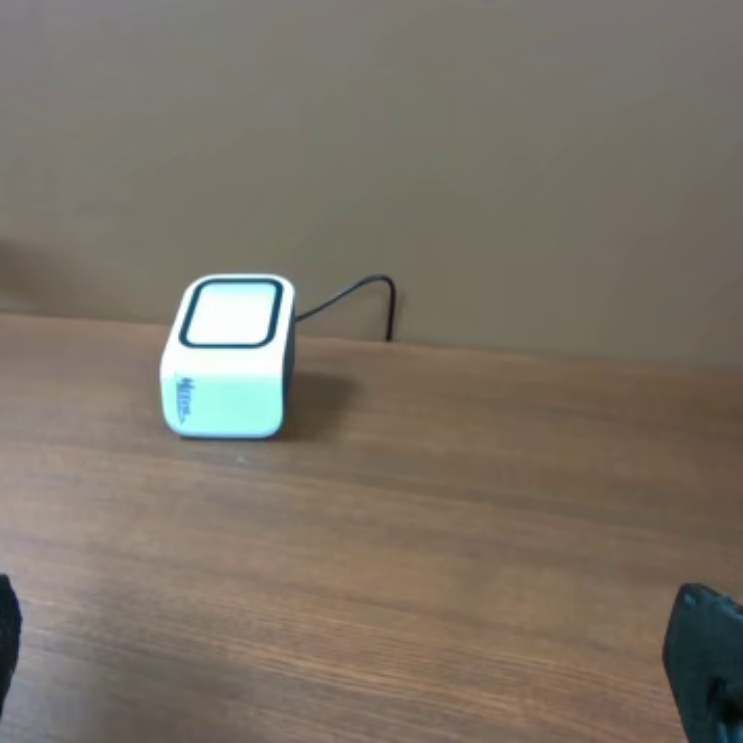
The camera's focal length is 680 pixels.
(1) Operator question: is the white scanner near column 227, row 366 on the right of the gripper? Reply YES or NO.
Solution: NO.
(2) How far should I advance the hand so its fingertips are level with the white scanner near column 227, row 366 in cm?
Solution: 36.1 cm.
